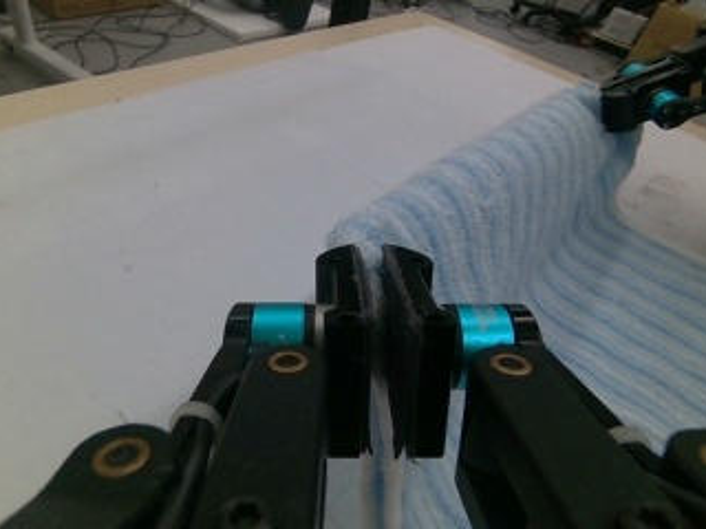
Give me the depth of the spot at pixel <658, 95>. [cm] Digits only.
25.0
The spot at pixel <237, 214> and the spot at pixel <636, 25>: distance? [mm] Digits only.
3334
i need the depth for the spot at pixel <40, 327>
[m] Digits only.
0.173
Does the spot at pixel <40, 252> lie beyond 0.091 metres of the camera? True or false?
true
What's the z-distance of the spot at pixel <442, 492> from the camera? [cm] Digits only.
15.5
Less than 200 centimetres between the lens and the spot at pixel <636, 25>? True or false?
false
